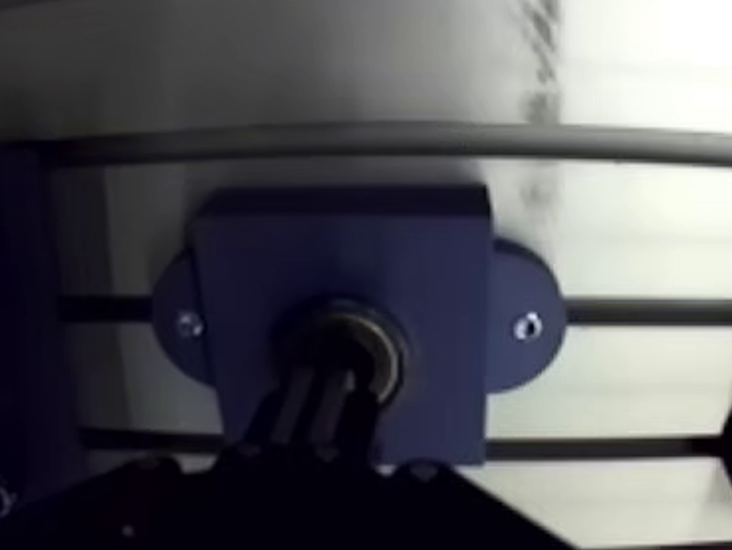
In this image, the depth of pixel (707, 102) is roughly 18.4 centimeters.
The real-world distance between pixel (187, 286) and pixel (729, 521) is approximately 20.1 centimeters.
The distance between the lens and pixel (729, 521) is 24.1 centimeters.
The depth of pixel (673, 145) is 19.6 centimeters.
